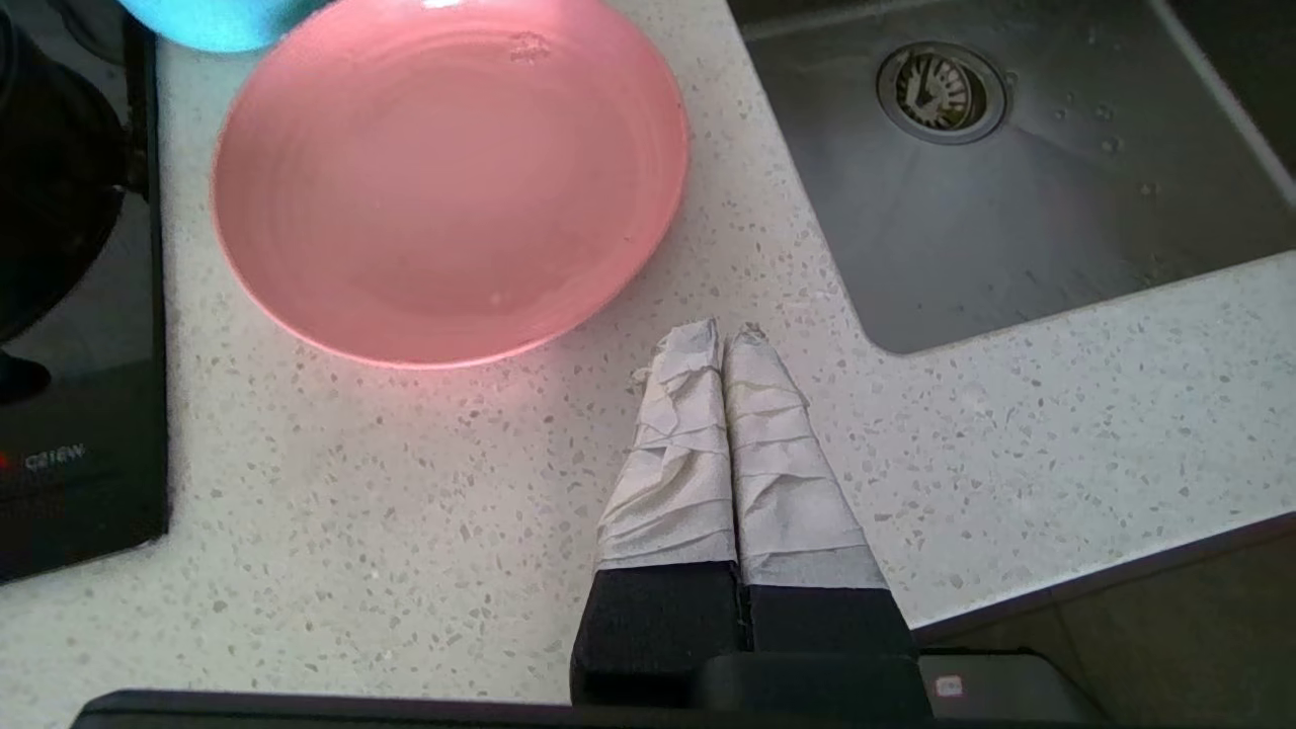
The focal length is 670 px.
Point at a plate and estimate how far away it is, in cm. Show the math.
Position in the image: (446, 178)
Endpoints: (213, 184), (683, 184)
Size in pixels = 683 - 213 = 470 px
True size ≈ 18.9 cm
Depth = focal length × true size / size in pixels = 670 × 18.9 / 470 = 26.9 cm
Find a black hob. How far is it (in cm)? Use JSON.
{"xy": [71, 334], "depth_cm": 26.7}
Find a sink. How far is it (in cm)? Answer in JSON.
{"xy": [1022, 203], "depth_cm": 55.2}
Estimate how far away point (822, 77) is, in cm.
60.5
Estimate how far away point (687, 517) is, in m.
0.090
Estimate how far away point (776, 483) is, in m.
0.095
